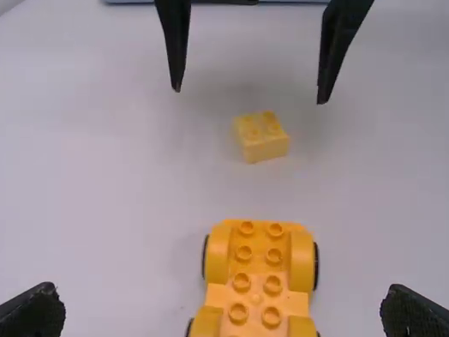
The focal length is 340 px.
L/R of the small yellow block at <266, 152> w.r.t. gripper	Right.
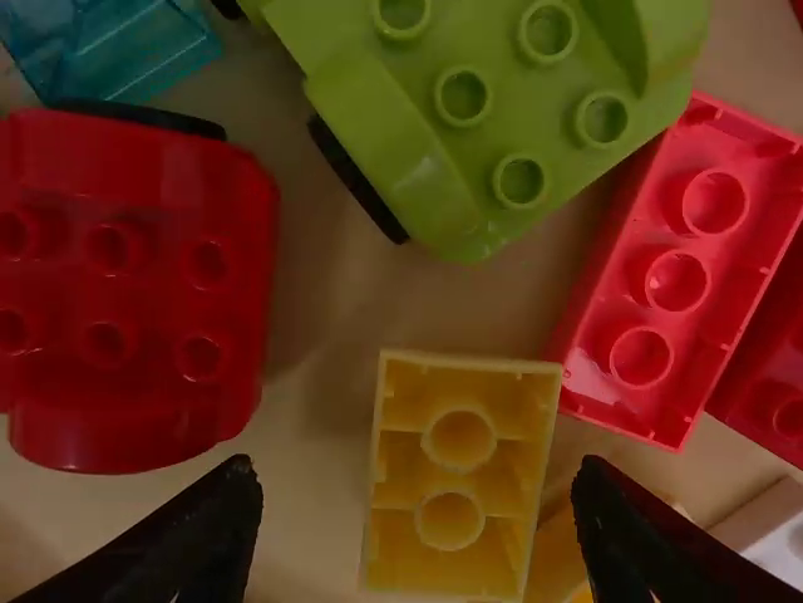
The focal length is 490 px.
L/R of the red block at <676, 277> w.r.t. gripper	Right.
